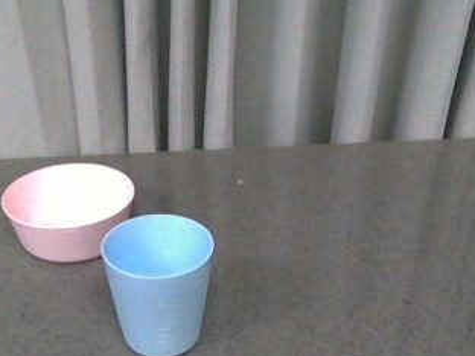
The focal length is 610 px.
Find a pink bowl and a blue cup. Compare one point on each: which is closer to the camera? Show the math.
Pink bowl: at (63, 209), depth ≈ 59.6 cm
Blue cup: at (157, 257), depth ≈ 45.1 cm
Comparison: 45.1 < 59.6
Answer: blue cup
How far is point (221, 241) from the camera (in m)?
0.561
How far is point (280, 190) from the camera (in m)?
0.641
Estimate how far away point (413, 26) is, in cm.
68.1
